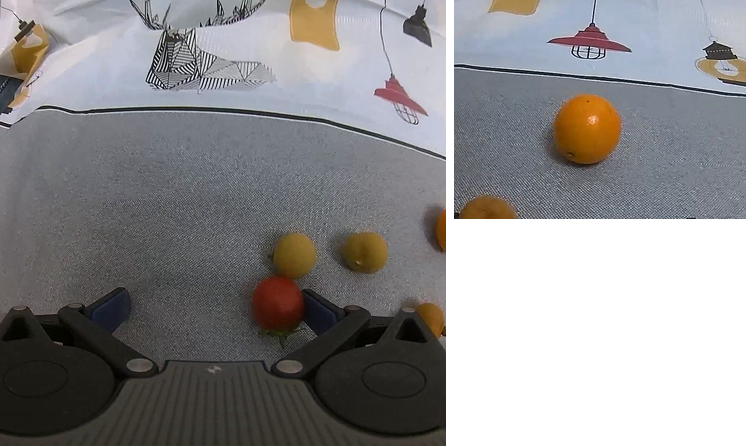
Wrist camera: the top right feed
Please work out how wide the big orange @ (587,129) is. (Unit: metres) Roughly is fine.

around 0.04 metres

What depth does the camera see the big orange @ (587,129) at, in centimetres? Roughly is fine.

around 17 centimetres

